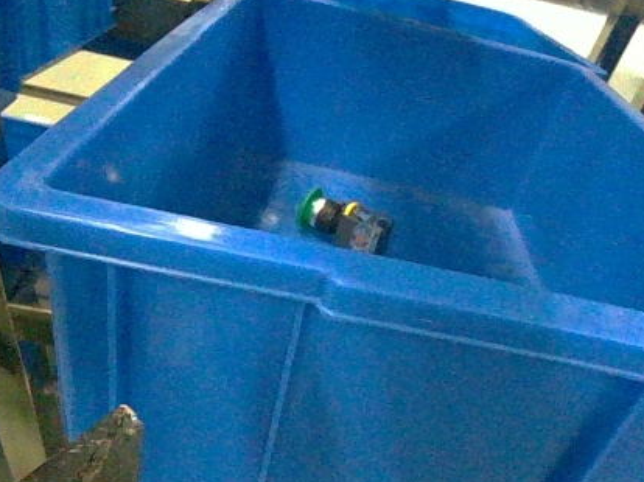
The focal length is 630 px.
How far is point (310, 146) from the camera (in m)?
0.684
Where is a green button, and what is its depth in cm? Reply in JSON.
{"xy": [341, 218], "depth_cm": 52.7}
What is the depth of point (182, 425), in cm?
26.5
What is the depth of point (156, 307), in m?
0.227
